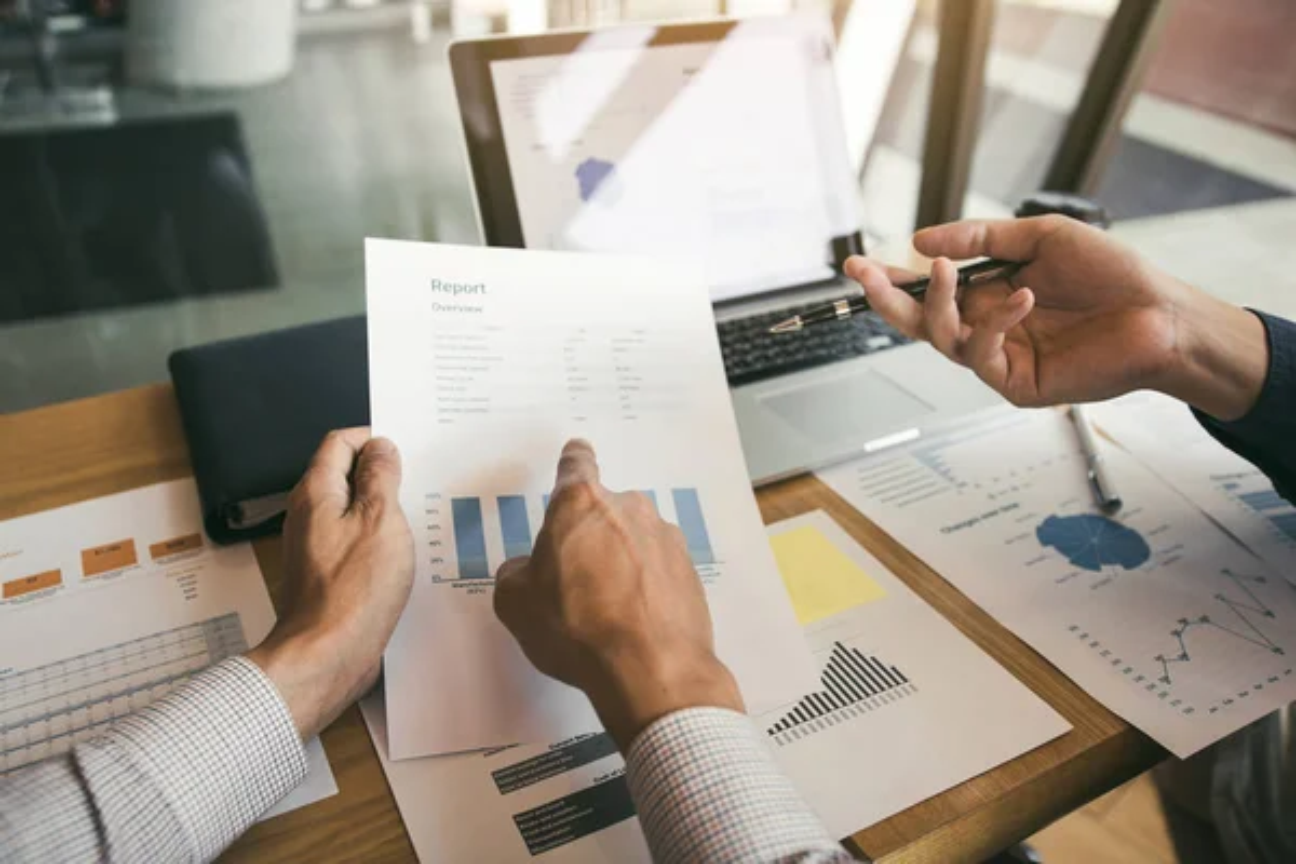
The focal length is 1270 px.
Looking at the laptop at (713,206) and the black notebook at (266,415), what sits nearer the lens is the black notebook.
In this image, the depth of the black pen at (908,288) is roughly 73 cm.
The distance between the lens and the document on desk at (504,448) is 65 cm.
